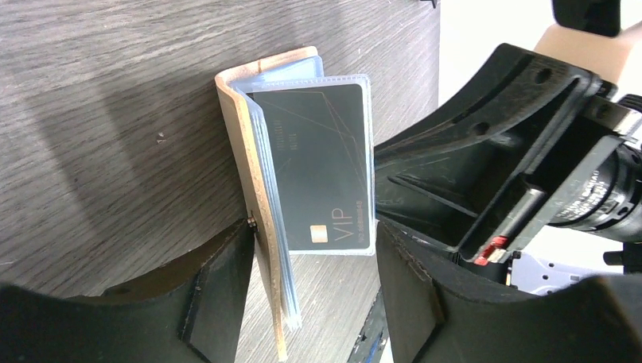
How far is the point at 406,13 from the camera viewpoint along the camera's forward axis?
1.319 feet

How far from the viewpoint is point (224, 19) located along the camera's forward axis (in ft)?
0.511

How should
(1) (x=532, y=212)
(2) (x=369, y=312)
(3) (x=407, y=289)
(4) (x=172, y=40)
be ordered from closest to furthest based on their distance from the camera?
(3) (x=407, y=289), (4) (x=172, y=40), (1) (x=532, y=212), (2) (x=369, y=312)

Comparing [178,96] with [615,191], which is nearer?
[178,96]

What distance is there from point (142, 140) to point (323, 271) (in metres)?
0.190

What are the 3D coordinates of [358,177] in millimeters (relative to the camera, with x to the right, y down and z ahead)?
(15, -2, 135)

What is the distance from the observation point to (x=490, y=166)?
17.1 cm

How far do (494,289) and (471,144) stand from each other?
0.099 meters

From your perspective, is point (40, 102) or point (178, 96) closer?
point (40, 102)

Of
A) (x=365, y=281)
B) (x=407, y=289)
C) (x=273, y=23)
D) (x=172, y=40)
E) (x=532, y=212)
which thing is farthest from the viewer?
(x=365, y=281)

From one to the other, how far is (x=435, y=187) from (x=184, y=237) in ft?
0.407

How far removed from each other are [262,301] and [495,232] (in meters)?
0.136

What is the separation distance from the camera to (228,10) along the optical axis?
15.7 centimetres

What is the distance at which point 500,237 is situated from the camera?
0.169 m

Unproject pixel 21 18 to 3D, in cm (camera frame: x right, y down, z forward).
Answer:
(-8.0, -4.4, 9.1)

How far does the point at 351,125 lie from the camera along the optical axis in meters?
0.121

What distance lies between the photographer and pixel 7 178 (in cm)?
9.3

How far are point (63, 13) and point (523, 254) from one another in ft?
1.663

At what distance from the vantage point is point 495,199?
0.167 metres

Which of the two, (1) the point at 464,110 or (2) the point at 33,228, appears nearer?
(2) the point at 33,228

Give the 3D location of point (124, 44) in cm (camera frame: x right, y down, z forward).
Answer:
(-6.7, -4.7, 11.6)

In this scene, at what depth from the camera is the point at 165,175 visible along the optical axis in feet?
0.450

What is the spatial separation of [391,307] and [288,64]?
0.144m
